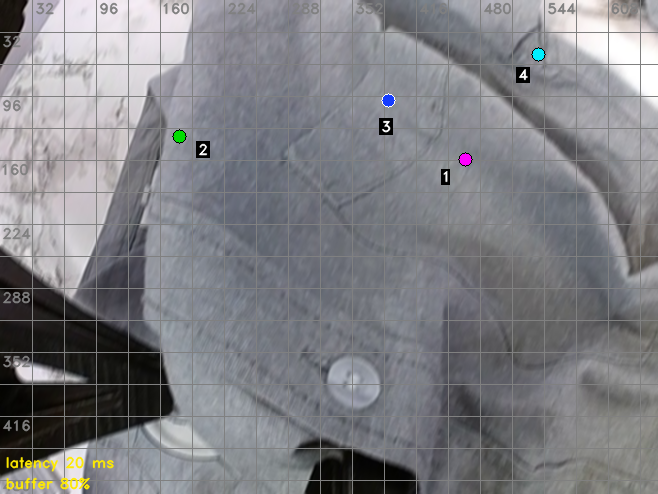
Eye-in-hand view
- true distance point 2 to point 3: 3.0in
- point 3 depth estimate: 6.0in
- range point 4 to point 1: 2.6in
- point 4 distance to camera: 6.3in
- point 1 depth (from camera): 5.9in
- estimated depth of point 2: 4.6in
